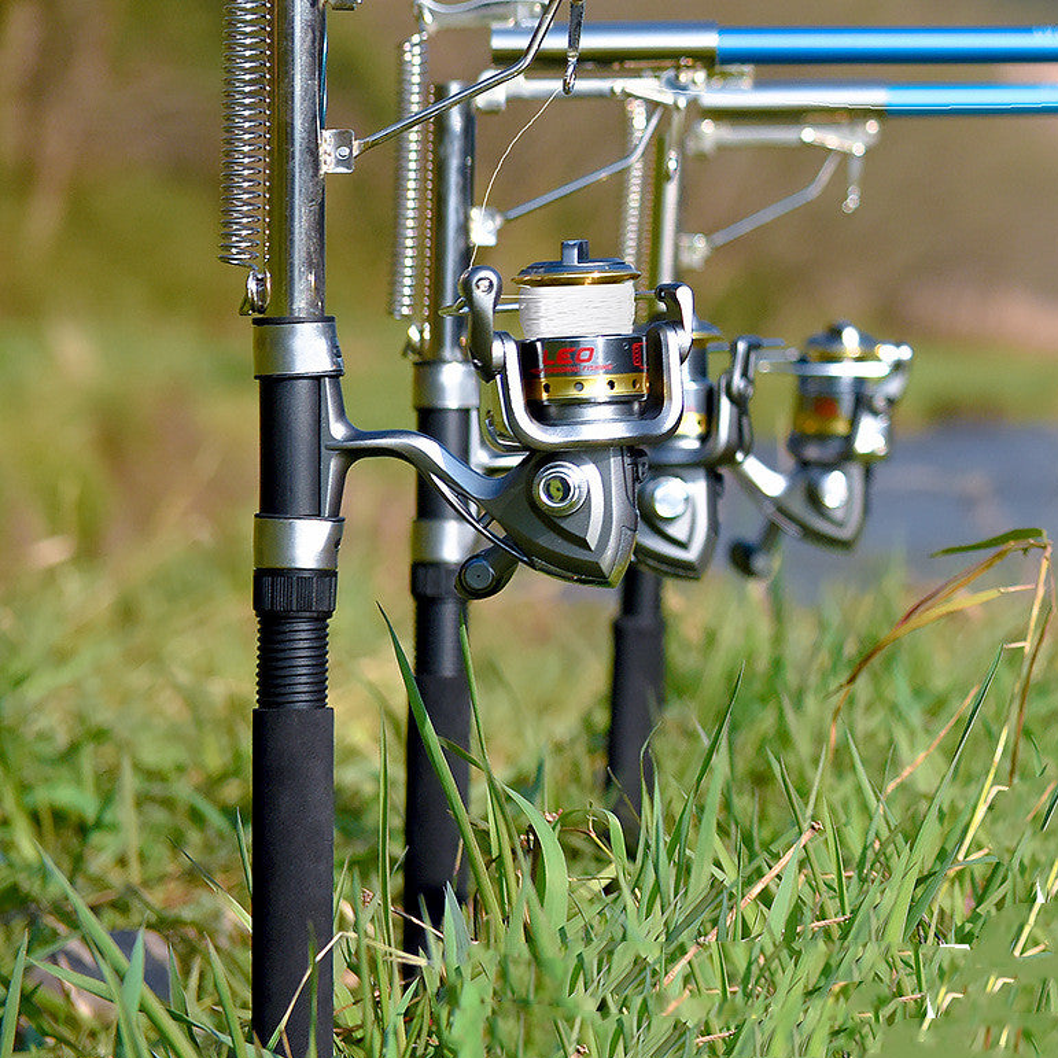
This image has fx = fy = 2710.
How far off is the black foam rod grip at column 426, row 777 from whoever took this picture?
46.3in
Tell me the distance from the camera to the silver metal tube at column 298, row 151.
38.3in
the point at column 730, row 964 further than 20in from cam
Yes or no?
Yes
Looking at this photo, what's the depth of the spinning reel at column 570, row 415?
39.5in
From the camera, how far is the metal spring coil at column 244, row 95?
38.8in
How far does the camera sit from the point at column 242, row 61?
38.7in
